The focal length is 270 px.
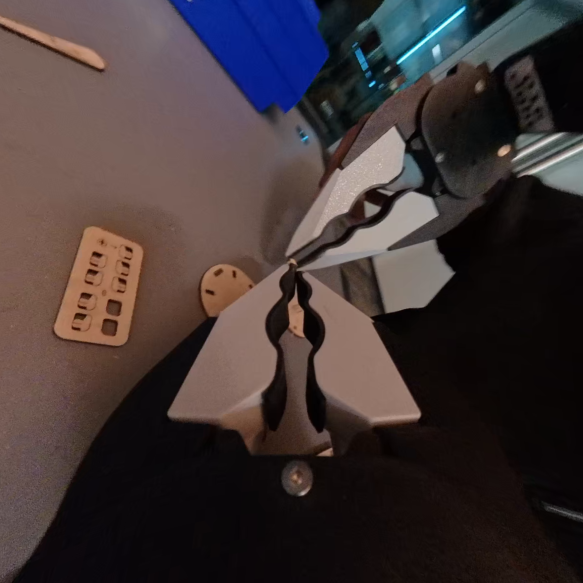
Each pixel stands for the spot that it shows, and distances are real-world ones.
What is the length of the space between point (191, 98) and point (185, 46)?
0.244 ft

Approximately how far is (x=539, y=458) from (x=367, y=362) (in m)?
0.214

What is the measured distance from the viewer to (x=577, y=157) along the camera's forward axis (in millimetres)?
2199

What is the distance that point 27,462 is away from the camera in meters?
0.086

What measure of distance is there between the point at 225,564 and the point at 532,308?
30.6cm

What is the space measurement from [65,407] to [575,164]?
3.443 metres

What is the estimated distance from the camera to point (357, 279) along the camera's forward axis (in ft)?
8.850

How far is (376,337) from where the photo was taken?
87mm

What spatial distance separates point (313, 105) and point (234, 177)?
4473 millimetres

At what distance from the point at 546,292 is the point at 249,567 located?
31.7 cm

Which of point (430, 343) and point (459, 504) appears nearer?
point (459, 504)

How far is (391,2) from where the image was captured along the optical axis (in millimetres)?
4027

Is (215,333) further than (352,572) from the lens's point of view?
Yes

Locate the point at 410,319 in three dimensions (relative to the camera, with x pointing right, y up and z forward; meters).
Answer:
(0.139, -0.033, 0.304)

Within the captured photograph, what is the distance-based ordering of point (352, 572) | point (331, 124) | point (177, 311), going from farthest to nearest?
point (331, 124) > point (177, 311) > point (352, 572)

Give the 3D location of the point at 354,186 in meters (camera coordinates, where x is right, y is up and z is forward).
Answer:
(0.040, 0.066, 0.167)

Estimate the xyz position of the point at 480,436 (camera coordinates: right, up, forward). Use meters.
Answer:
(0.043, -0.033, 0.059)

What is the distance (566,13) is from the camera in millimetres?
2272

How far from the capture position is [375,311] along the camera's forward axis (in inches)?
110.79

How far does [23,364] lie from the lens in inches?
3.69

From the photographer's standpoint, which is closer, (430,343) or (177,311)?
(177,311)

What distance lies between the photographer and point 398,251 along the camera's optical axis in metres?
3.104

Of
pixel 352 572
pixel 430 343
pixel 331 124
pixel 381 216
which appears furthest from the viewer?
pixel 331 124
